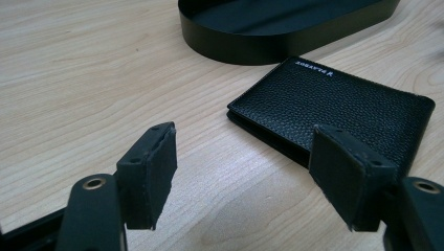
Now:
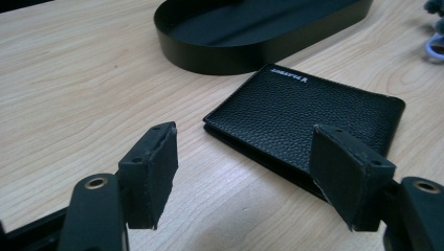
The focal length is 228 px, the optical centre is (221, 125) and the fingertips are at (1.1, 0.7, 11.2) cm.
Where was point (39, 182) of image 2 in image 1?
[62, 157]
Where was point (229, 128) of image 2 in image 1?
[255, 115]
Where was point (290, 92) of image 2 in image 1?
[316, 85]
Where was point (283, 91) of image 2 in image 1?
[308, 83]
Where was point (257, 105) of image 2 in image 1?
[282, 95]
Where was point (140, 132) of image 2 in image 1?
[161, 116]
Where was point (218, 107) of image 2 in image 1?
[242, 95]
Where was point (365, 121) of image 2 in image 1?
[394, 118]
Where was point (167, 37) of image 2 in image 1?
[190, 22]
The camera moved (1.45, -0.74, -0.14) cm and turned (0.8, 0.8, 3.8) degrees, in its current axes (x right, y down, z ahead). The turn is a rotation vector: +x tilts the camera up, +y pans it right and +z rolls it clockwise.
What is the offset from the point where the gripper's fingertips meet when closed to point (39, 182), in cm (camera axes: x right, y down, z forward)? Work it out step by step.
Match in image 1: (62, 157)
Lens distortion: small, but there's too little parallax to triangulate reliably
Depth by eye ~ 14.9 cm
Right of the camera ~ -12.1 cm
Down from the camera ~ 3.8 cm
Offset = (right, down, depth) - fingertips = (-12.1, 3.8, 14.9) - (1.1, 0.7, 11.2) = (-13.2, 3.1, 3.7) cm
Between the fingers? no
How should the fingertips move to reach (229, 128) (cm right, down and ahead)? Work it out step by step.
Match in image 1: (255, 115)
Lens distortion: small
Without the rotation = (255, 115) rotated by (-0.8, -0.8, -3.8) degrees = (251, 116)
Disparity in x = 251 - 229 = 22 px
Pixels from centre = 251 - 221 = 30 px
Depth = (focal length * move right - pixels from centre * move ahead) / disparity = (228 * 1.45 - 30 * (-0.14)) / 22 = (330.6 - (-4.2)) / 22 = 334.8 / 22 = 15.2 cm
Right of the camera = (x - centre x) * depth / focal length = (229 - 221) * 15.2 / 228 = 0.5 cm
Down from the camera = (y - centre y) * depth / focal length = (128 - 125) * 15.2 / 228 = 0.2 cm
Offset = (right, down, depth) - fingertips = (0.5, 0.2, 15.2) - (1.1, 0.7, 11.2) = (-0.6, -0.5, 4.0) cm
Between the fingers? no
